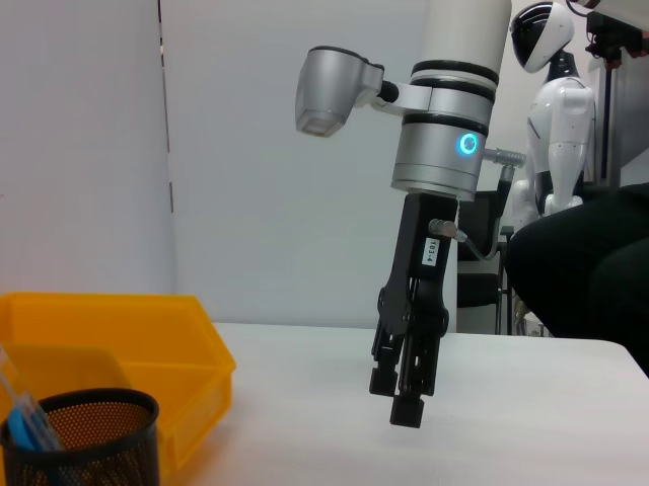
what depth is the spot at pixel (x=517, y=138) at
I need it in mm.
2761 mm
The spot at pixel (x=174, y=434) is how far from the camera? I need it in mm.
423 mm
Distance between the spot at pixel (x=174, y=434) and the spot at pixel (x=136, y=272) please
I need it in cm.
41.5 cm
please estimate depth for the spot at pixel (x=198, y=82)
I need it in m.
0.855 m
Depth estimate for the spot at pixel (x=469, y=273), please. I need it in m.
2.755 m
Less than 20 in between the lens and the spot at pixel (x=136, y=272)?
Nope
